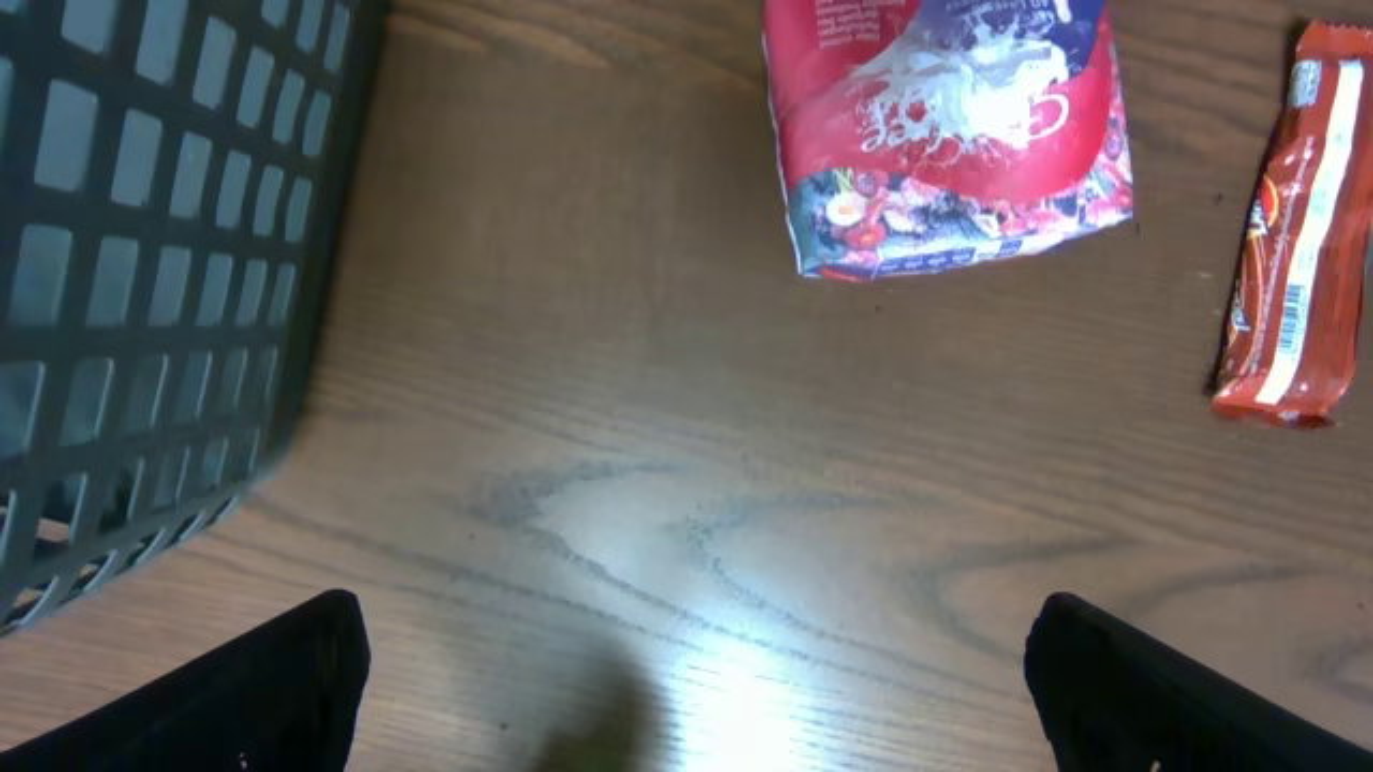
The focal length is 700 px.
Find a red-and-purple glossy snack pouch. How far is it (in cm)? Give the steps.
Location: (951, 108)
Endpoints: (780, 144), (1121, 104)
Span in pixels = √((1121 − 780)² + (144 − 104)²) = 343 px
Physical span ≈ 13.3 cm
Distance from the camera = focal length × physical span / span in pixels = 700 × 13.3 / 343 = 27.1 cm
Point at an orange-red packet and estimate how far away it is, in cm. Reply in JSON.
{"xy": [1283, 376], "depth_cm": 31.2}
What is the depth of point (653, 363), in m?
0.34
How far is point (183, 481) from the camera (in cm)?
26.1
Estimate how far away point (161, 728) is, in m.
0.06
